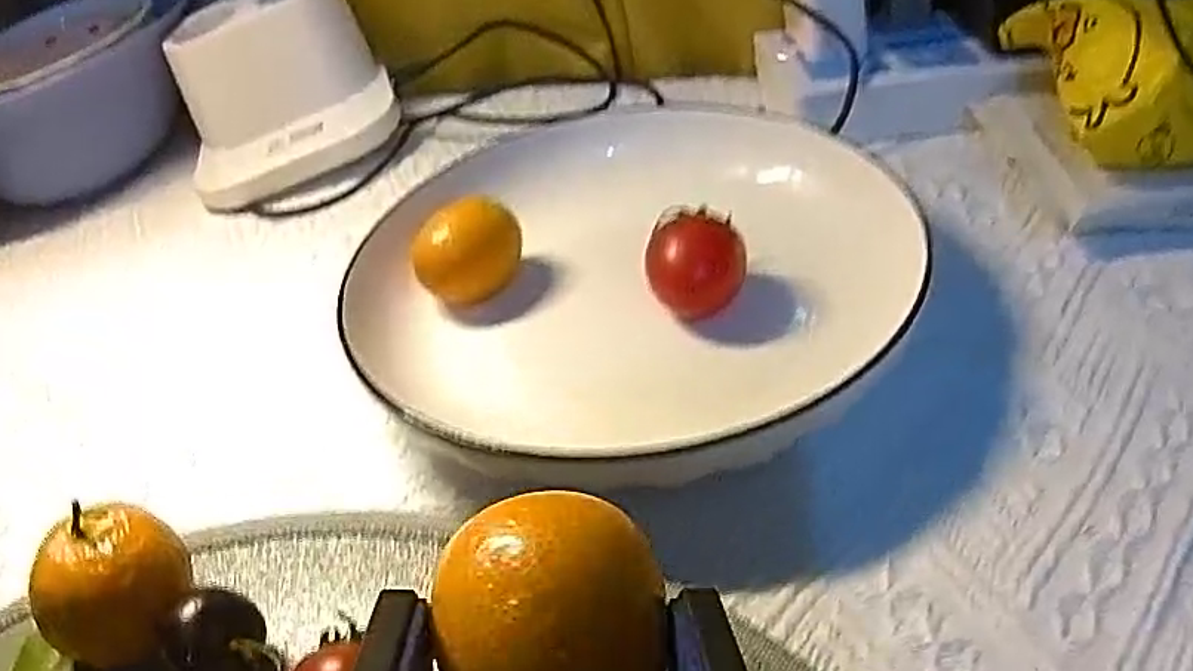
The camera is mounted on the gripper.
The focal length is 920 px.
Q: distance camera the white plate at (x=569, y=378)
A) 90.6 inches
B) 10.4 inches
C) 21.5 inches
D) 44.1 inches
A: B)
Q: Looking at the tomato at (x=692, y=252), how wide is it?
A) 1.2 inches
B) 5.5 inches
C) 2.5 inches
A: A)
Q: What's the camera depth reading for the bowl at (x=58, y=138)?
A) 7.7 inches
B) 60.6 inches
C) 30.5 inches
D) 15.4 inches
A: D)
